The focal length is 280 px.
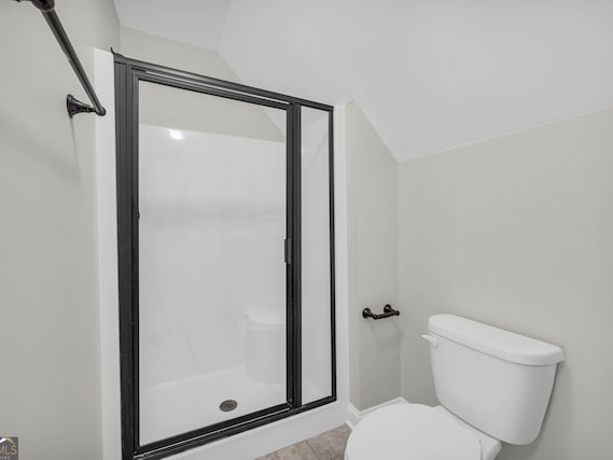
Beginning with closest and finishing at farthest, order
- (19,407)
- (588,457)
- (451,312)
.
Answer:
(19,407), (588,457), (451,312)

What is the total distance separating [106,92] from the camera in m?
1.06

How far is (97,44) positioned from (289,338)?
1.57 m

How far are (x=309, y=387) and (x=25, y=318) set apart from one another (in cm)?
141

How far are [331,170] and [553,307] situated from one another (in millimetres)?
1146

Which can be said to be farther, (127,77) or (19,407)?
(127,77)

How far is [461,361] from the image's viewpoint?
3.91 ft

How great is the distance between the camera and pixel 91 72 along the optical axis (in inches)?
38.8

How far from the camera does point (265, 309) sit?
1.68 meters

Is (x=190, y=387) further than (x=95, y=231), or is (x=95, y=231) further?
(x=190, y=387)

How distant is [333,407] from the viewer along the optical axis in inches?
63.5

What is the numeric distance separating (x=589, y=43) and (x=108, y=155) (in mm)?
1683

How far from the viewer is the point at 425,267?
1.56 metres

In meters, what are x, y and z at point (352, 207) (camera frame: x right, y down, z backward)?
(0.25, -0.13, -1.57)

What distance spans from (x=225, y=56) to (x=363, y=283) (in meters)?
1.67

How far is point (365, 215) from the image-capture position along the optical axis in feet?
5.21

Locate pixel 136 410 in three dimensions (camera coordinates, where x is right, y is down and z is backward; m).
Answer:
(-0.73, 0.78, -1.16)

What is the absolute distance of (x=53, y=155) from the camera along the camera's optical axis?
673 mm

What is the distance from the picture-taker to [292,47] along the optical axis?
1424mm

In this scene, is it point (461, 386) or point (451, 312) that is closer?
point (461, 386)

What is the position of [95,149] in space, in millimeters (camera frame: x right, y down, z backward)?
(-808, -308, -1030)

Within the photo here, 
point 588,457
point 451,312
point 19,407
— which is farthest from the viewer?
point 451,312

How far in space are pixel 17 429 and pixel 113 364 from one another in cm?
63
